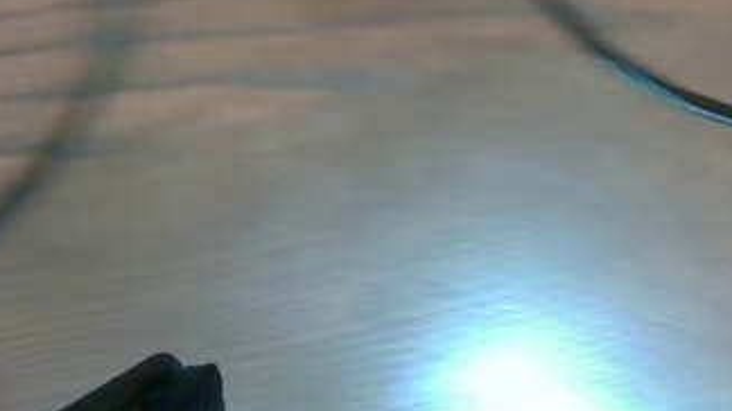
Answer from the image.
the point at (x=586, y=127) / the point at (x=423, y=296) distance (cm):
8.0
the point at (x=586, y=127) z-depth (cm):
24.1
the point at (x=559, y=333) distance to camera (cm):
25.4
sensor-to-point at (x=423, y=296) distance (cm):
25.6
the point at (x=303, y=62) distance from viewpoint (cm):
24.6
